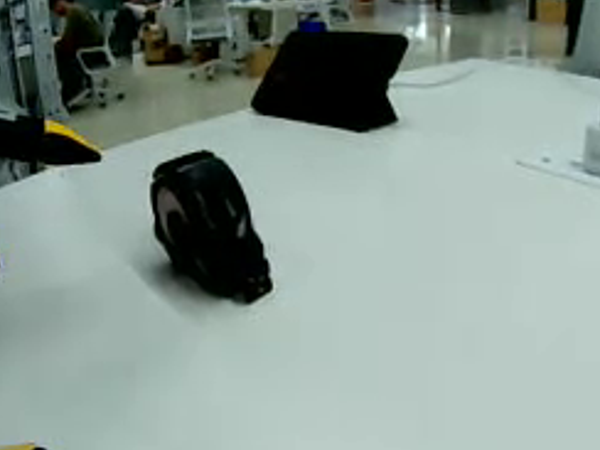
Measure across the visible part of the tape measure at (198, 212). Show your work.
Real size: about 10.0 cm
Edges: (179, 156), (228, 295)
Size in pixels = sqrt((228 - 179)^2 + (295 - 156)^2) = 147 px
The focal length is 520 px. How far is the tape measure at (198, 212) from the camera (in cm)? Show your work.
Distance = focal length * real size / size in pixels = 520 * 10.0 / 147 = 35.4 cm
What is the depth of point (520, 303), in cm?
32.3
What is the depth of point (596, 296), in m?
0.324
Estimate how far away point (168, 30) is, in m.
4.926
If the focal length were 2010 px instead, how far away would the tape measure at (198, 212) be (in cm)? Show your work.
Distance = focal length * real size / size in pixels = 2010 * 10.0 / 147 = 136.7 cm
